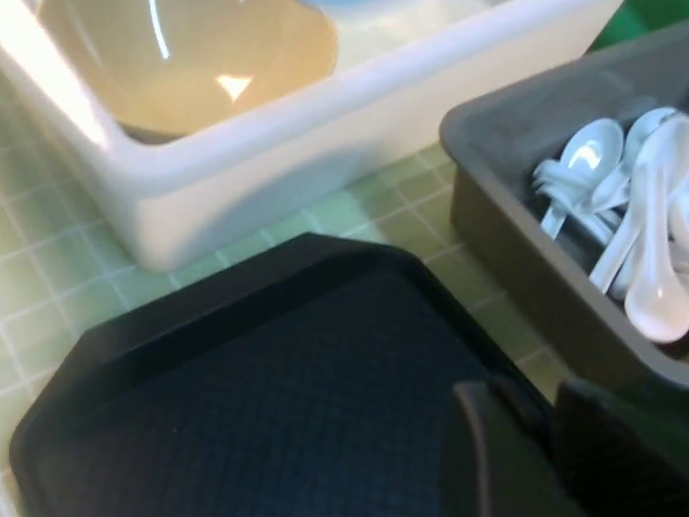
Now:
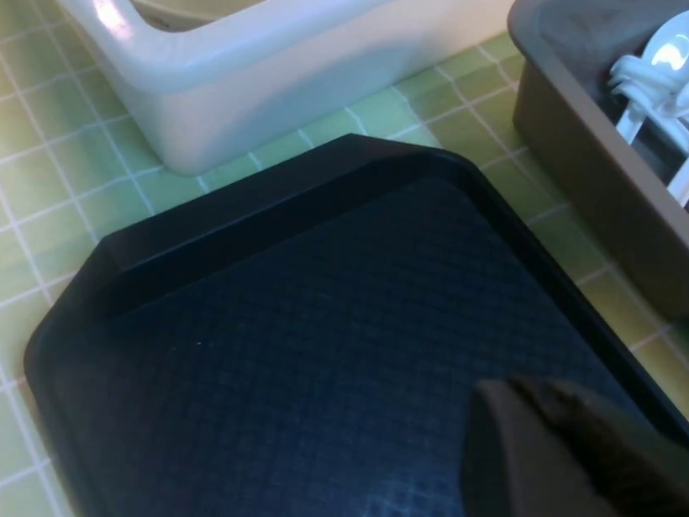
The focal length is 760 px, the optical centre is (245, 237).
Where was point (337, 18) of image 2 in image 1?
[292, 134]
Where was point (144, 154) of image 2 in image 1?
[119, 254]
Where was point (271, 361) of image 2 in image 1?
[243, 444]
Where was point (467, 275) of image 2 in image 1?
[419, 358]
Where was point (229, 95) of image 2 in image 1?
[199, 200]
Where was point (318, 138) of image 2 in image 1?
[279, 237]
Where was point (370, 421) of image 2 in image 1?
[337, 498]
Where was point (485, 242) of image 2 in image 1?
[433, 328]
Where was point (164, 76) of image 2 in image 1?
[143, 185]
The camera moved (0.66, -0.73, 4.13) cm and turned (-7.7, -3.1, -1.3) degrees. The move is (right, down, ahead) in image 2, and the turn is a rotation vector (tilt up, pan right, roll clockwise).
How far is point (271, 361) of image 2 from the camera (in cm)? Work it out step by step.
Match in image 1: (243, 444)
Lens distortion: small
Corrected for the turn = (243, 444) rotated by (7.7, 3.1, 1.3) degrees = (280, 338)
Parallax in y = 338 - 361 = -23 px
Pixels from centre = 338 - 237 = 101 px
Depth = (focal length * move down - pixels from centre * move ahead) / parallax = (760 * (-0.73) - 101 * 4.13) / (-23) = (-554.8 - 417.13) / (-23) = -971.93 / (-23) = 42.3 cm
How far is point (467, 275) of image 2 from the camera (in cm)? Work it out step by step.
Match in image 1: (419, 358)
Lens distortion: small
Corrected for the turn = (419, 358) rotated by (7.7, 3.1, 1.3) degrees = (459, 260)
Parallax in y = 260 - 275 = -15 px
Pixels from centre = 260 - 237 = 23 px
Depth = (focal length * move down - pixels from centre * move ahead) / parallax = (760 * (-0.73) - 23 * 4.13) / (-15) = (-554.8 - 94.99) / (-15) = -649.79 / (-15) = 43.3 cm
